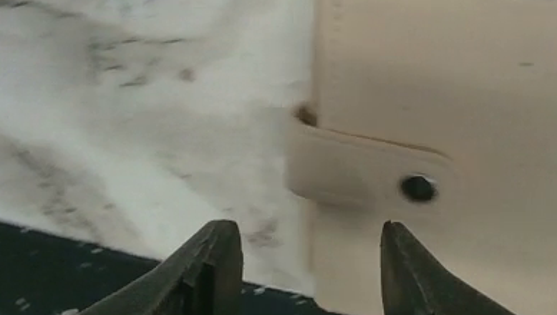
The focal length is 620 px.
Between pixel x=554, y=93 and pixel x=519, y=258, the object deeper in the scene is pixel x=519, y=258.
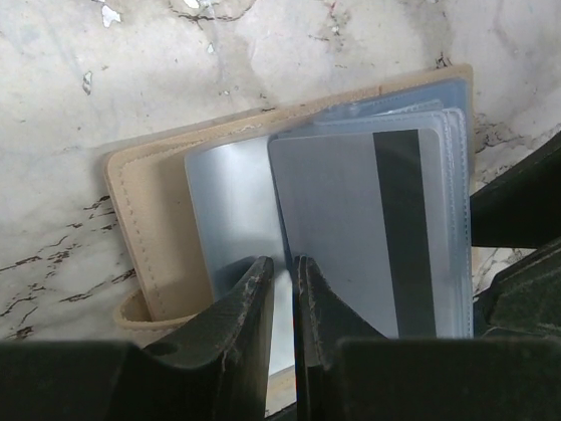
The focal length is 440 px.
Between pixel x=559, y=118 and pixel x=136, y=11, the object deeper in the scene is pixel x=559, y=118.
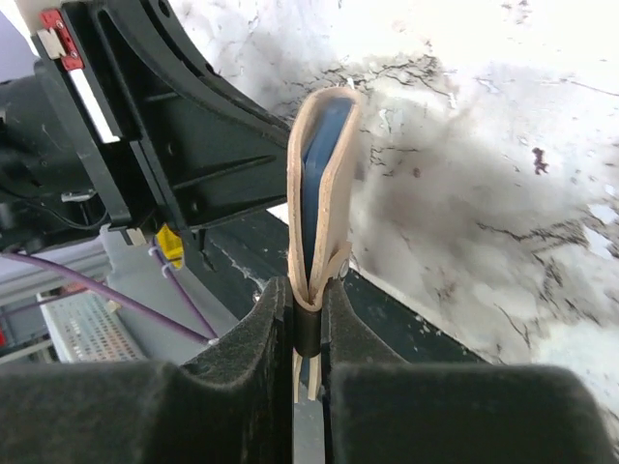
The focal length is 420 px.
Between pixel x=457, y=340 and pixel x=298, y=235, the object deeper in the scene is pixel x=457, y=340.
